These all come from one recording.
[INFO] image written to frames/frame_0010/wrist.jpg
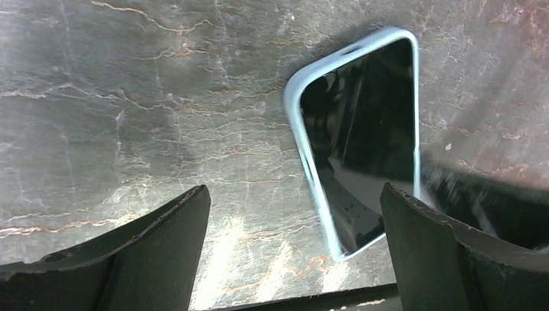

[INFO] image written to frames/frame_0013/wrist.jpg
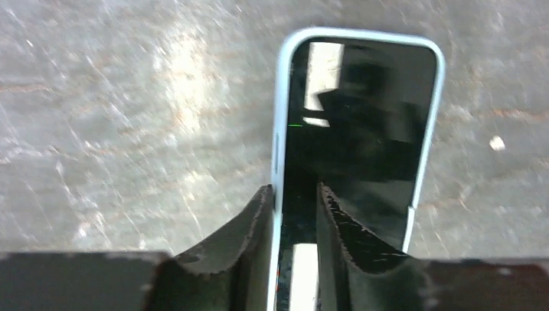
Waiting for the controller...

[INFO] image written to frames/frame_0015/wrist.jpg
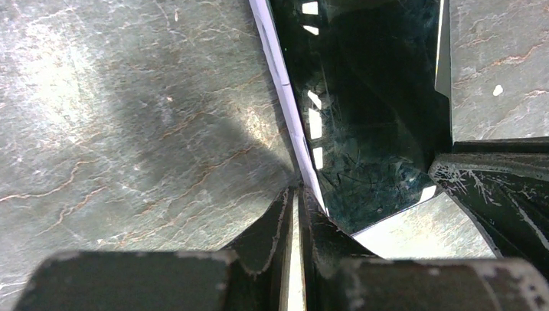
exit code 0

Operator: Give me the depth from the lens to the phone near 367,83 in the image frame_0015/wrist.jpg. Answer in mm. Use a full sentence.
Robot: The distance between the lens and the phone near 367,83 in the image frame_0015/wrist.jpg is 135 millimetres.
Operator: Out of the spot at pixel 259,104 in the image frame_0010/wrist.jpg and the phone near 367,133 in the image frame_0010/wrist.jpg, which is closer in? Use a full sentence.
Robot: Depth-wise, of the spot at pixel 259,104 in the image frame_0010/wrist.jpg and the phone near 367,133 in the image frame_0010/wrist.jpg, the nearer is the spot at pixel 259,104 in the image frame_0010/wrist.jpg.
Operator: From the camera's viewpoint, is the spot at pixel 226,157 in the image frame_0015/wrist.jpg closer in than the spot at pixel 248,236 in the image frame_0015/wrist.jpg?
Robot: No
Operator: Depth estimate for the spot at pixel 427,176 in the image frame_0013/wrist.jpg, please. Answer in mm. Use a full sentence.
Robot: Seen from the camera, the spot at pixel 427,176 in the image frame_0013/wrist.jpg lies at a depth of 172 millimetres.
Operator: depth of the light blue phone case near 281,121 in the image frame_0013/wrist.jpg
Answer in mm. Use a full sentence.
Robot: The light blue phone case near 281,121 in the image frame_0013/wrist.jpg is at a depth of 156 millimetres.
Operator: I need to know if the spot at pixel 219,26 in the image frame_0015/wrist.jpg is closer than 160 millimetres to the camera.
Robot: Yes
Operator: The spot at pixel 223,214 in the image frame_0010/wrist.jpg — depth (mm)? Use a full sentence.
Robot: Relative to the camera, the spot at pixel 223,214 in the image frame_0010/wrist.jpg sits at a depth of 181 millimetres.
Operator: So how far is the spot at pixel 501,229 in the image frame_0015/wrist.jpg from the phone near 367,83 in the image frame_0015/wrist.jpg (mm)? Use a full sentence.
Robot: The distance separating the spot at pixel 501,229 in the image frame_0015/wrist.jpg and the phone near 367,83 in the image frame_0015/wrist.jpg is roughly 81 millimetres.
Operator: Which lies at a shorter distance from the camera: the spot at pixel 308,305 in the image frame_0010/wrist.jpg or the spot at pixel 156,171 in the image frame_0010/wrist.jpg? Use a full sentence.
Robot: In the comparison between the spot at pixel 308,305 in the image frame_0010/wrist.jpg and the spot at pixel 156,171 in the image frame_0010/wrist.jpg, the closer to the camera is the spot at pixel 156,171 in the image frame_0010/wrist.jpg.
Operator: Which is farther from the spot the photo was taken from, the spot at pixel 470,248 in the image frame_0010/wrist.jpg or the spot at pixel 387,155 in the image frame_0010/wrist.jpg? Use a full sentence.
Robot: Of the spot at pixel 470,248 in the image frame_0010/wrist.jpg and the spot at pixel 387,155 in the image frame_0010/wrist.jpg, the one sitting further away is the spot at pixel 387,155 in the image frame_0010/wrist.jpg.
